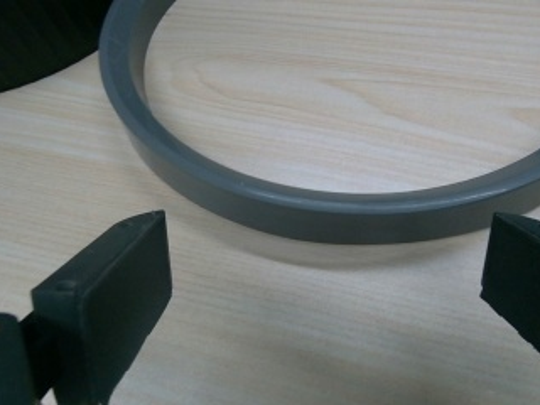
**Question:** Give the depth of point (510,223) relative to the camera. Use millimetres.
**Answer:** 77 mm

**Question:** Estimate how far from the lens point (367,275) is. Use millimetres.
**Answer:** 130 mm

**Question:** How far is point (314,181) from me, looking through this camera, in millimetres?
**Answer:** 153 mm

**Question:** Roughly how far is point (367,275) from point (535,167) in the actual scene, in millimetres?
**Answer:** 70 mm

